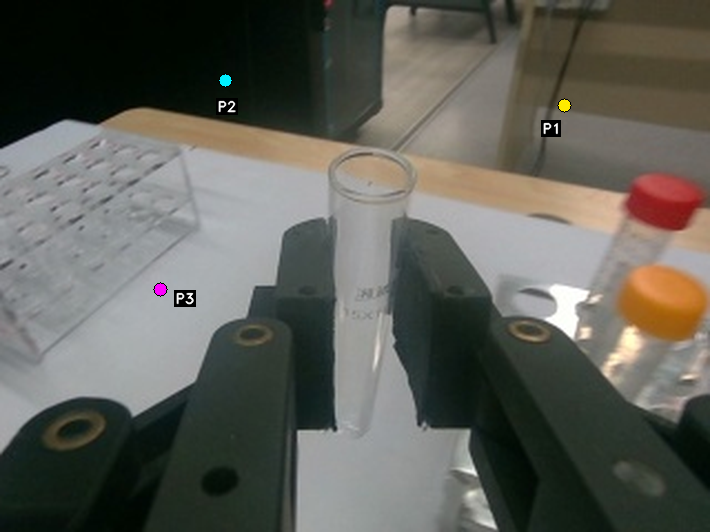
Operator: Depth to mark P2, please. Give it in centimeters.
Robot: It's 136.0 centimeters away.
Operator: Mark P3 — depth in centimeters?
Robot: Roughly 32.7 centimeters from the viewpoint.
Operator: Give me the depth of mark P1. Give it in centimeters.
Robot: I'd say 137.0 centimeters.
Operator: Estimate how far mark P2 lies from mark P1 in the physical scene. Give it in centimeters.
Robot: Straight line: 95.7 centimeters.
